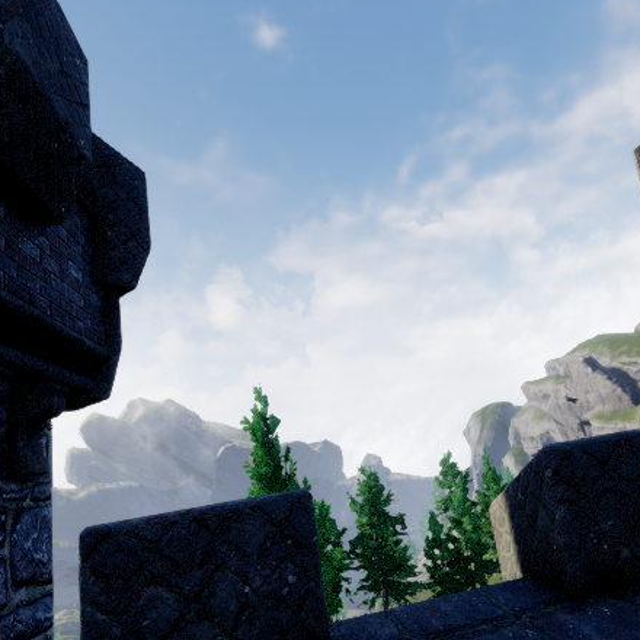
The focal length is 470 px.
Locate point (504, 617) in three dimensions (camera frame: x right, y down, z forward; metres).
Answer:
(1.18, 1.91, 2.79)

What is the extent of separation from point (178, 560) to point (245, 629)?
556mm

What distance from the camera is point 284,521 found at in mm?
2876

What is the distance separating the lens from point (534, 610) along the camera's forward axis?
2.80 metres

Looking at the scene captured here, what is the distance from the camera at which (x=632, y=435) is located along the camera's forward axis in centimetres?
315

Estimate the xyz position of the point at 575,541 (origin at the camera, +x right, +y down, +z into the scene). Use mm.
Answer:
(1732, 1503, 2920)

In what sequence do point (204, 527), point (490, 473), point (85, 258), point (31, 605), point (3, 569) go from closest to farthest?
point (204, 527)
point (3, 569)
point (31, 605)
point (85, 258)
point (490, 473)

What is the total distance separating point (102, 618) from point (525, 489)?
2.90 metres

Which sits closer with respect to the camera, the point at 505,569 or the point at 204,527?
the point at 204,527

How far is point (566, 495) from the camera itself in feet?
9.85

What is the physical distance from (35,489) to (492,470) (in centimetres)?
4104

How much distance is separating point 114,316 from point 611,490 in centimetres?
567

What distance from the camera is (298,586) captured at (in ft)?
9.10

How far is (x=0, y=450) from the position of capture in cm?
444

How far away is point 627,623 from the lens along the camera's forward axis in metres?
2.38

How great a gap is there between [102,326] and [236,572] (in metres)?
4.05

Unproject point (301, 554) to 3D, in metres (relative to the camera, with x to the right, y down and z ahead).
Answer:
(-0.10, 1.45, 2.83)

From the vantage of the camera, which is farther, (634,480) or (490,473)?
(490,473)

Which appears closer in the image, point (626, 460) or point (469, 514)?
point (626, 460)

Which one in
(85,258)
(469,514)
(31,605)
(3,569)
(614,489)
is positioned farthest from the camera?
(469,514)

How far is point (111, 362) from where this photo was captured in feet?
19.4

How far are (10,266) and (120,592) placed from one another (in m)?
2.74

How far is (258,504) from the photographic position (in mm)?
2898
